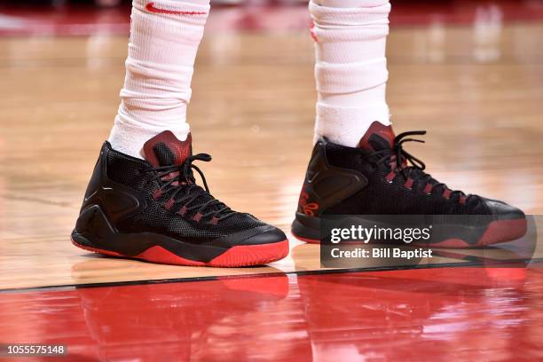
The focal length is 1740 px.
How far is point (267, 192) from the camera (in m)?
2.724
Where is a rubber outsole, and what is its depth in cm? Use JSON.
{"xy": [483, 240], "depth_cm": 233.8}
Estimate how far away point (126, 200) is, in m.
2.285
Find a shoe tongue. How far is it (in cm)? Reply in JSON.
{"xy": [167, 149], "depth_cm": 227.4}
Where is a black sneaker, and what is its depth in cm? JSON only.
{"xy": [395, 192], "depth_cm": 236.5}
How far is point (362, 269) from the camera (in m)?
2.203
